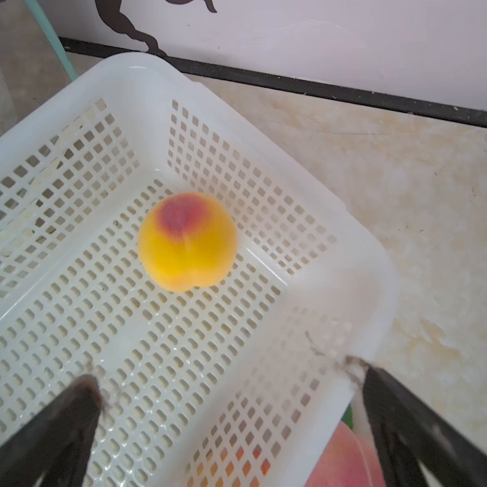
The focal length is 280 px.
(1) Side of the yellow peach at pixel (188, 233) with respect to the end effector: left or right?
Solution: Left, as far as I can tell.
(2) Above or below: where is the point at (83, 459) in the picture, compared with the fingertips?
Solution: In the picture, the point at (83, 459) is below the fingertips.
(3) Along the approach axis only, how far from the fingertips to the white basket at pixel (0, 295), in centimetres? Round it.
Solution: Roughly 12cm.
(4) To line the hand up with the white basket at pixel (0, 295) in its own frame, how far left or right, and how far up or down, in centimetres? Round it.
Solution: Shift 20cm left and 7cm down.
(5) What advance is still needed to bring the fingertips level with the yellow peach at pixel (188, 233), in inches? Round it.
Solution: About 5in.
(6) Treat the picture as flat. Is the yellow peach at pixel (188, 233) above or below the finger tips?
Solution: The yellow peach at pixel (188, 233) appears above the finger tips in the picture.
